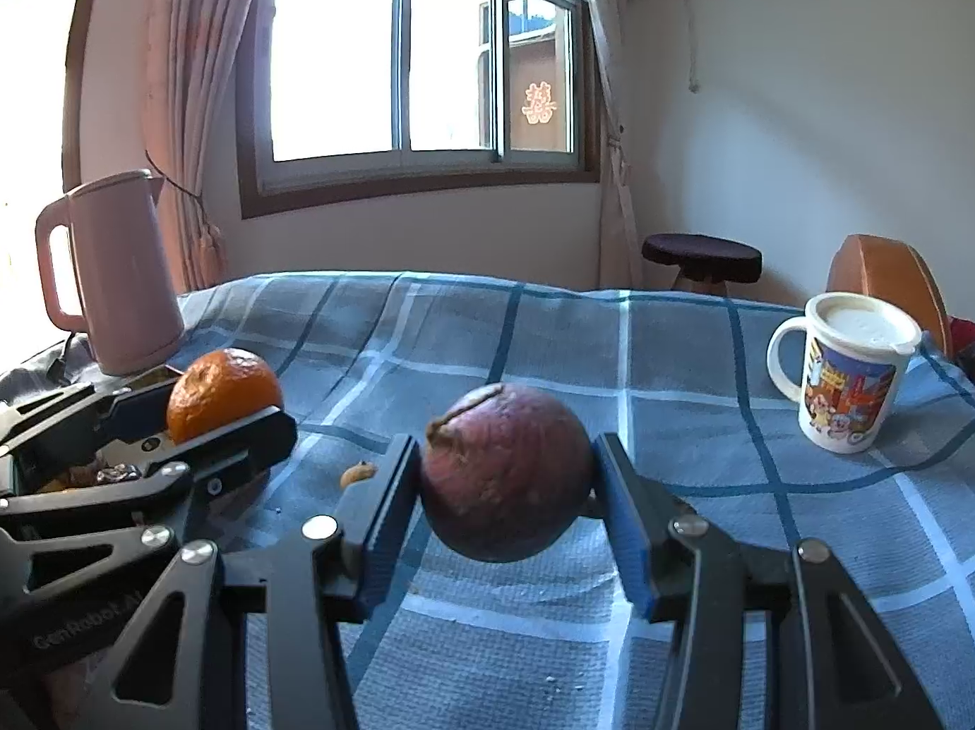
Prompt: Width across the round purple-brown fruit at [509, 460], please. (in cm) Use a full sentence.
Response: To grasp the round purple-brown fruit at [509, 460], the gripper must open about 4.2 cm.

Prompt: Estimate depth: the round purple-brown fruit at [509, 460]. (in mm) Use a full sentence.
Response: The depth of the round purple-brown fruit at [509, 460] is 95 mm.

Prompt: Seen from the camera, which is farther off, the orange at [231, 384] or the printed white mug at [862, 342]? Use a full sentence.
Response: Between the orange at [231, 384] and the printed white mug at [862, 342], the greater distance from the camera belongs to the printed white mug.

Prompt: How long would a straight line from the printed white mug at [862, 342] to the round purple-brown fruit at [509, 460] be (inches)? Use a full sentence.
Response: The round purple-brown fruit at [509, 460] lies at a distance from the printed white mug at [862, 342] of about 10.0 in.

